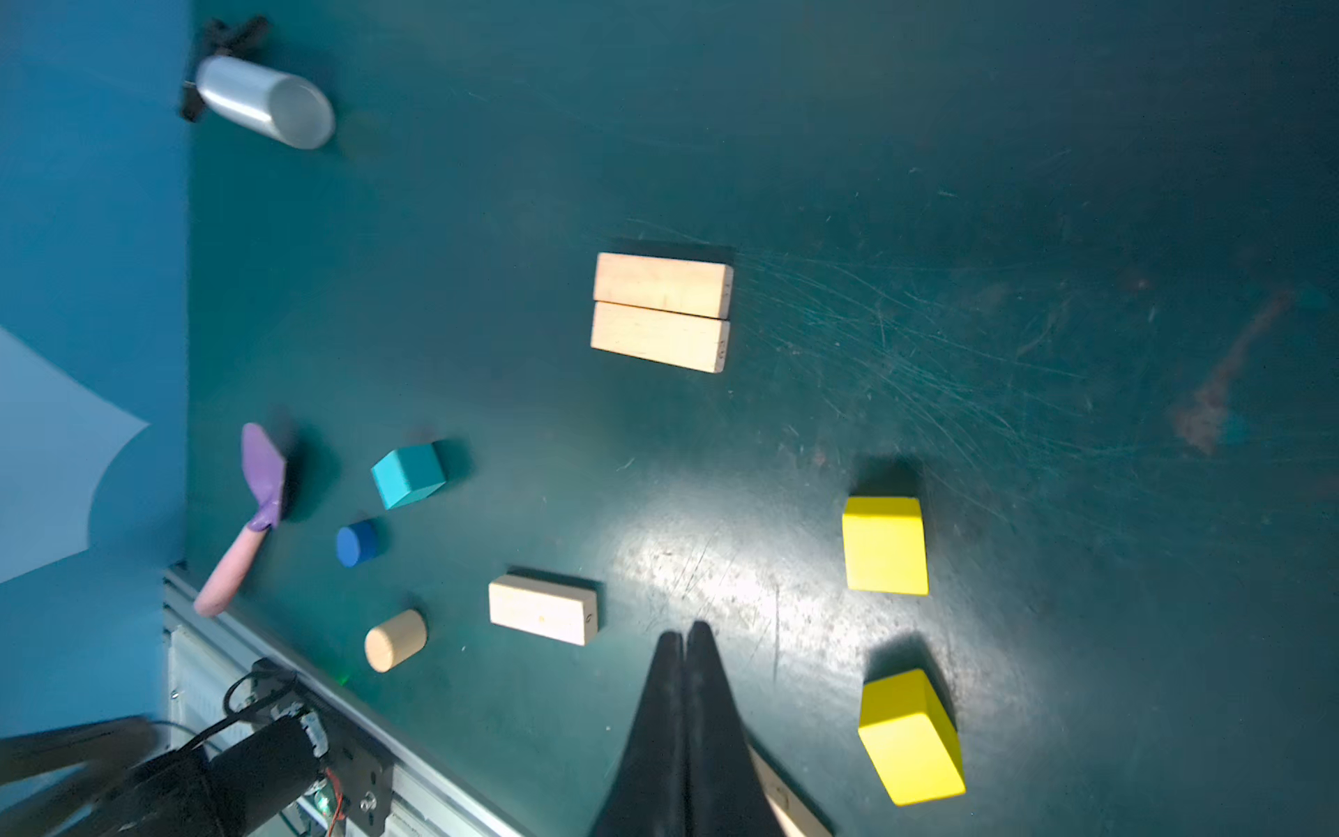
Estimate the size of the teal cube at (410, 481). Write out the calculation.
Physical span ≈ 3.6 cm
Edges: (398, 449), (418, 500)
Span in pixels = sqrt((418 - 398)^2 + (500 - 449)^2) = 55 px
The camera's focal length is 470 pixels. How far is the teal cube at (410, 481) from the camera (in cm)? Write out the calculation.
Depth = focal length * physical span / span in pixels = 470 * 3.6 / 55 = 30.8 cm
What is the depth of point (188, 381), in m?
0.510
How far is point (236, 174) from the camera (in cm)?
44.9
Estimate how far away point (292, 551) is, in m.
0.435
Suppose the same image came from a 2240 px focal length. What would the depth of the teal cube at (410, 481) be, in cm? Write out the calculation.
Depth = focal length * physical span / span in pixels = 2240 * 3.6 / 55 = 146.6 cm
